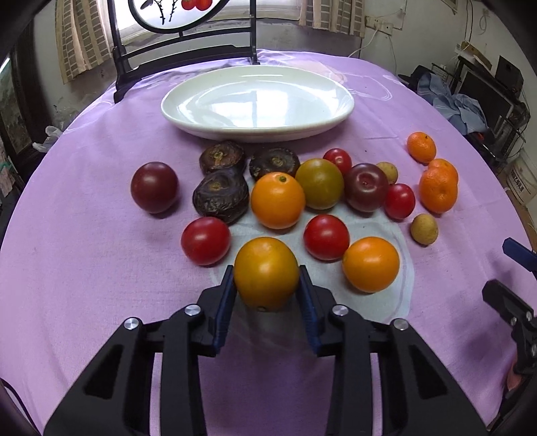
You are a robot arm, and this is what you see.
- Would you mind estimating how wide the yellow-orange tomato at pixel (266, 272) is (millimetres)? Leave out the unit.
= 34
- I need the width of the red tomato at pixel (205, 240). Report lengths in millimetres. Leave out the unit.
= 32
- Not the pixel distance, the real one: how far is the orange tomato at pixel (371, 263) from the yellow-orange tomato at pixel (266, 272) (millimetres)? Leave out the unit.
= 60
